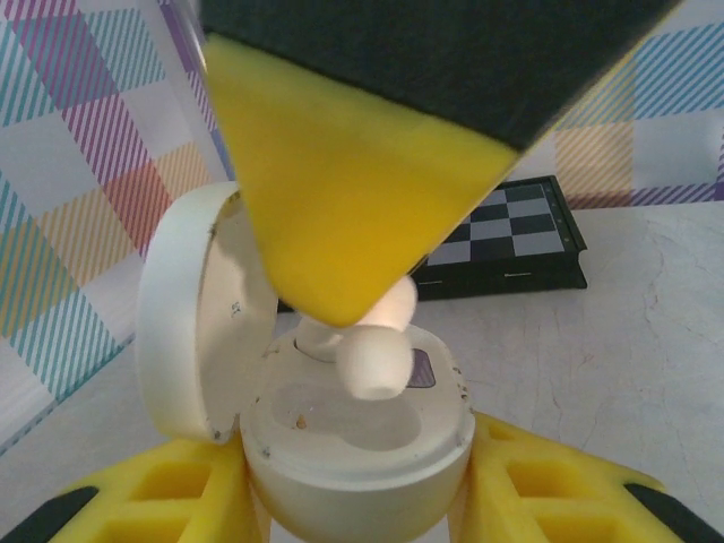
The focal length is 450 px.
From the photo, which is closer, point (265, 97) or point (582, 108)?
point (265, 97)

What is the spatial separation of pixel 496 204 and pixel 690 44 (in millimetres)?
263

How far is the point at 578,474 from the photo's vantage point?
63 mm

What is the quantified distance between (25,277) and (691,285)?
622mm

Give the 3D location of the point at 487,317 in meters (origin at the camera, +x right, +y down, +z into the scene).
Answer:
(0.118, 0.040, 0.399)

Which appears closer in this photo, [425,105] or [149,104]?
[425,105]

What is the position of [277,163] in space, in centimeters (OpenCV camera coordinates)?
(-0.8, -1.2, 4.8)

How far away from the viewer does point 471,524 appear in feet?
0.217

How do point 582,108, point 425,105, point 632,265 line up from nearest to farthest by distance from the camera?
point 425,105 → point 632,265 → point 582,108

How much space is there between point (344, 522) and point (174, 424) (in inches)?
1.06

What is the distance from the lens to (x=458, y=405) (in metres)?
0.070

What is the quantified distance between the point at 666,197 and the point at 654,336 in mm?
315

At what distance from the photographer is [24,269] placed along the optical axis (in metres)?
0.448

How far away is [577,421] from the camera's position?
28.5 cm

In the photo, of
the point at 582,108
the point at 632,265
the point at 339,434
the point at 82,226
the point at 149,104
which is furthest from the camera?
the point at 149,104

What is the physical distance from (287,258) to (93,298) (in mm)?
540

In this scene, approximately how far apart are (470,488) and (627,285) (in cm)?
39.0

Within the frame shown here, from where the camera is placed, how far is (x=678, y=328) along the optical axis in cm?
33.0

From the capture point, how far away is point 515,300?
40.9cm

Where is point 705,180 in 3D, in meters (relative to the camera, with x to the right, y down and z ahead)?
(0.422, -0.112, 0.530)

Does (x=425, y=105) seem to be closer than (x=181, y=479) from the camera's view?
Yes

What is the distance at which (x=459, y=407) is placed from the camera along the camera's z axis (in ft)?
0.228

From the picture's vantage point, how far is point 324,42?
0.040 m
